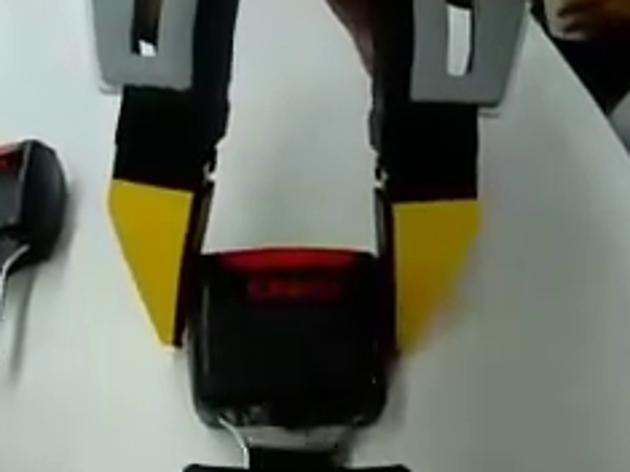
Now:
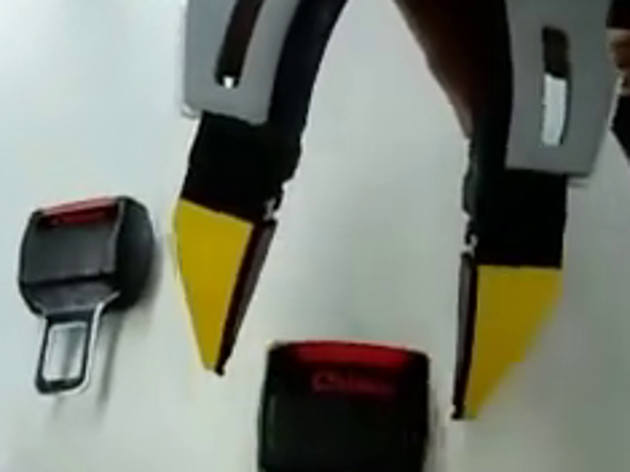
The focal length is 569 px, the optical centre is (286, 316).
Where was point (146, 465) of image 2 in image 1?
[66, 437]
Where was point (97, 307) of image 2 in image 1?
[4, 264]
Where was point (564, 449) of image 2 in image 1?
[541, 384]
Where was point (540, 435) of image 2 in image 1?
[513, 371]
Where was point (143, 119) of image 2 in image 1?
[57, 76]
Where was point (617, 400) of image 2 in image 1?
[593, 329]
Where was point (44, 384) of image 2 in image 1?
out of view
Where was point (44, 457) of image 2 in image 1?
out of view
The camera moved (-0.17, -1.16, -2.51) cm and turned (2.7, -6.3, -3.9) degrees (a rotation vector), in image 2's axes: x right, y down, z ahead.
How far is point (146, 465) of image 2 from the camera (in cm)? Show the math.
Match in image 1: (66, 437)
Lens distortion: too large to triangulate
Depth by eye ≈ 18.4 cm
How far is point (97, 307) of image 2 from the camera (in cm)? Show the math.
Match in image 1: (4, 264)
Lens distortion: too large to triangulate
Depth by eye ≈ 21.4 cm
